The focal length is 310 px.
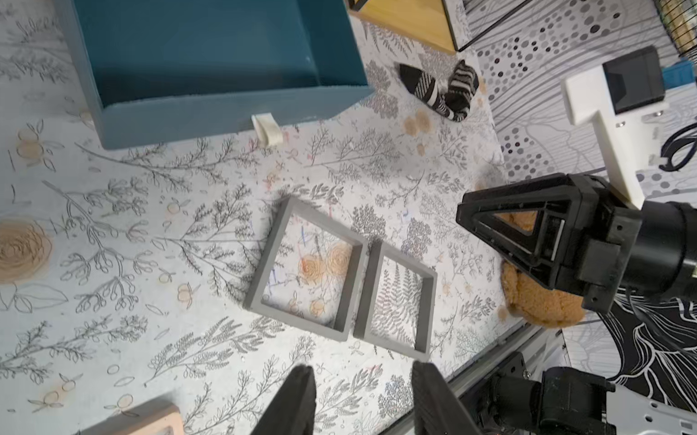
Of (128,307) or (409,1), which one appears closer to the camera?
(128,307)

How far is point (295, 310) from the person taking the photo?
32.0 cm

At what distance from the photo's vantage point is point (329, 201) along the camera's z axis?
0.37 metres

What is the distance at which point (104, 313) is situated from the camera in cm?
23.1

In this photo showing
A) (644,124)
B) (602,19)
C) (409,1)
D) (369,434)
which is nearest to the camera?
(644,124)

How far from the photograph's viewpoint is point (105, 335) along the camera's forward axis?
0.23 m

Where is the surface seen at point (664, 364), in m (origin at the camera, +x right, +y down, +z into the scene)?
(0.625, 0.273, 0.591)

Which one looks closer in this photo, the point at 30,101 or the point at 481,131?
the point at 30,101

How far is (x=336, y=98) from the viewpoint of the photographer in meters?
0.25

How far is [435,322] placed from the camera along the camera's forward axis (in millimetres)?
441

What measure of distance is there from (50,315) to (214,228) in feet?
0.39

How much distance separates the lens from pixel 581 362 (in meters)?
0.70

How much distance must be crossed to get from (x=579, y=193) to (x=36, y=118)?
1.266 ft

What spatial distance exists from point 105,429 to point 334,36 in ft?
1.09

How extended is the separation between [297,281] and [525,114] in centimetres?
70.3

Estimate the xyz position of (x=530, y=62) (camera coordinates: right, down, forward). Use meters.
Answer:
(0.441, -0.352, 0.708)

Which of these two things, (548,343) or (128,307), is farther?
(548,343)

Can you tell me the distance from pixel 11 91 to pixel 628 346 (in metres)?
0.98

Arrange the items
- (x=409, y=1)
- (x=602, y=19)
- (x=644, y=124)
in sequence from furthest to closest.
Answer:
(x=602, y=19) → (x=409, y=1) → (x=644, y=124)

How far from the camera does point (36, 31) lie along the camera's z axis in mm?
235

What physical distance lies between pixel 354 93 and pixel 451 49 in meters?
0.49

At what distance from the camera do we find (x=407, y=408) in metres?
0.38

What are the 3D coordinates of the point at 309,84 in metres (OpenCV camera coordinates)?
(-0.037, -0.120, 0.290)
